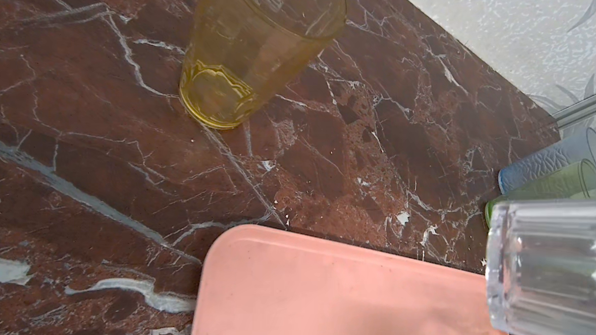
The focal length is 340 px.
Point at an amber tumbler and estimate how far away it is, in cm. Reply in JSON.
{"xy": [253, 9], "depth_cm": 18.3}
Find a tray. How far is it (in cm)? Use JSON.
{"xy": [317, 313], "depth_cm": 29.6}
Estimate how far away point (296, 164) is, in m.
0.335
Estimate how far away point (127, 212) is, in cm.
23.6
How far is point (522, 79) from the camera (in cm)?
79.4
